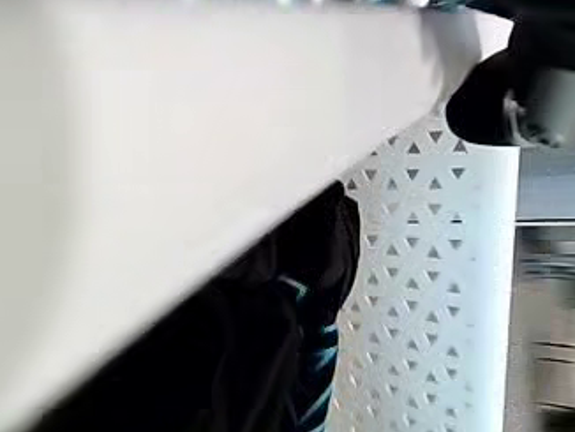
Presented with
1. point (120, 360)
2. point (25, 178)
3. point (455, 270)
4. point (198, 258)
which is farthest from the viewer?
point (455, 270)

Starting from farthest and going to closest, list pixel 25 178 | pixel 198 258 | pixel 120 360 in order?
pixel 120 360 > pixel 198 258 > pixel 25 178

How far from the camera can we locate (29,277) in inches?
2.04

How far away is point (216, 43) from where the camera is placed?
0.214 feet

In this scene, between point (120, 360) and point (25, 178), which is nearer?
point (25, 178)

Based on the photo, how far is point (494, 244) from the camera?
222 mm

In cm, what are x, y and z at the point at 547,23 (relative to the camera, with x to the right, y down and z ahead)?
(3.7, -2.7, 7.7)

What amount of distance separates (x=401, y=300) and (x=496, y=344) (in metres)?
0.042

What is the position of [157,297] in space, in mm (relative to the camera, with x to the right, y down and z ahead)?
(-15, 10, 66)

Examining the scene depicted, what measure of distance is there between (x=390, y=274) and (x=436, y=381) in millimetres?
51

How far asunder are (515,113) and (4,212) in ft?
0.293

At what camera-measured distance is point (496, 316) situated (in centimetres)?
22.9

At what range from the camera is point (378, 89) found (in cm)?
9.6

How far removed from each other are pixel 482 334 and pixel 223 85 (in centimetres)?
20.0

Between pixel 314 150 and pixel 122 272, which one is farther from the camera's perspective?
pixel 314 150

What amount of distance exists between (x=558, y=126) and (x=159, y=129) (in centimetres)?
7.5

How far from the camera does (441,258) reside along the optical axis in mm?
235

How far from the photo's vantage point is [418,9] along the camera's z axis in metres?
0.105

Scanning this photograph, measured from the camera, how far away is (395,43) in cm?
9.9

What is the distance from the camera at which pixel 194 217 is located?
0.068 metres

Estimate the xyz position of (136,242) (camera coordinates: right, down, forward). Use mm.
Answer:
(-17, 3, 61)

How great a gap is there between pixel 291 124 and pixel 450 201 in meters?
0.163

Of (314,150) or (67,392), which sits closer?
(67,392)
